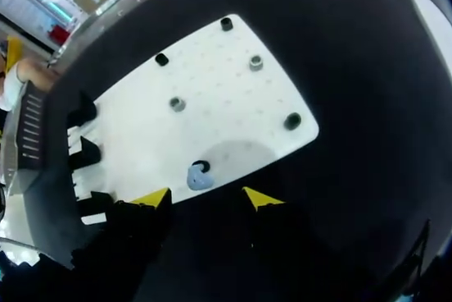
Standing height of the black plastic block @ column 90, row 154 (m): 0.04
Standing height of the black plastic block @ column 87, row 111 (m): 0.04
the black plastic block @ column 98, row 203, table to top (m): 0.03
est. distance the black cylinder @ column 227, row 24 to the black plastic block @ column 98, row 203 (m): 0.23
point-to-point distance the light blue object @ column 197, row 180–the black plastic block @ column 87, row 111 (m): 0.17
